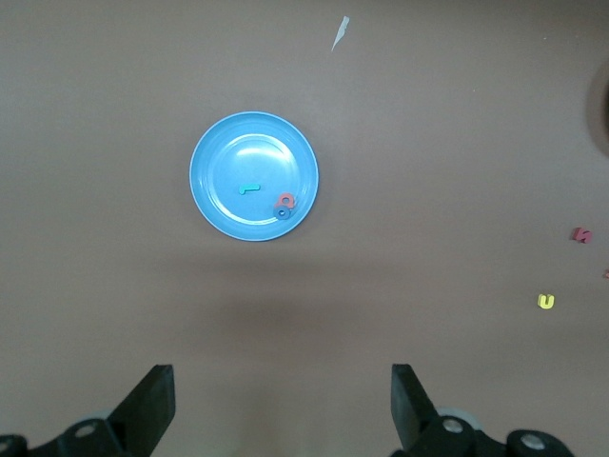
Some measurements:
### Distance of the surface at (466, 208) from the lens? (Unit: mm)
about 607 mm

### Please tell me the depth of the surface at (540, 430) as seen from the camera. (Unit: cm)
about 67.4 cm

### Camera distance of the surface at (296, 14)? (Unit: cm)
about 55.3 cm

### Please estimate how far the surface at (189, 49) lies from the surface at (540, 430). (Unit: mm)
about 894 mm

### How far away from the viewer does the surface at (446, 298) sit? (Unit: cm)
about 62.9 cm

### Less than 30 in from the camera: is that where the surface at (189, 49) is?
yep

